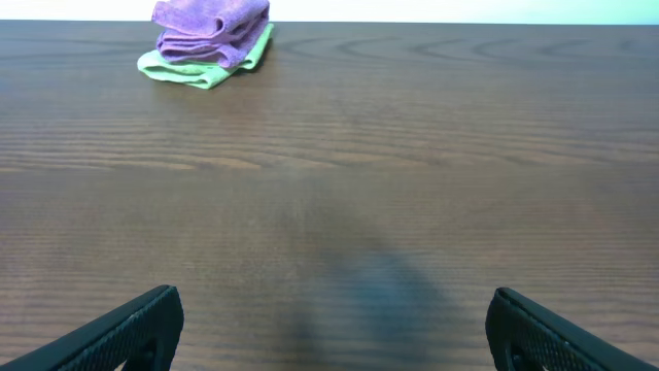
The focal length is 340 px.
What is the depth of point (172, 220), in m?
0.272
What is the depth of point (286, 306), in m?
0.225
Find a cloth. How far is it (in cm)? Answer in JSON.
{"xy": [216, 27], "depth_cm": 38.6}
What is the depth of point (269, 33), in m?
0.470
